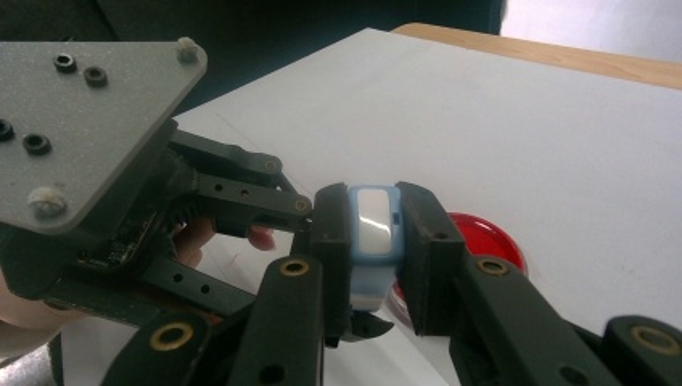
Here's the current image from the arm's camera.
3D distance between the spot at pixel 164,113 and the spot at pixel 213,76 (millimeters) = 1099
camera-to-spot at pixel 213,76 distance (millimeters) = 1073
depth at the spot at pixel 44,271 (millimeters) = 105
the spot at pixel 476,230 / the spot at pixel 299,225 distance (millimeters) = 123
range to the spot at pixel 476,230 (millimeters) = 215
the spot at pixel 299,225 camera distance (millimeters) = 145
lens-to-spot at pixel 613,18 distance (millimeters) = 1280
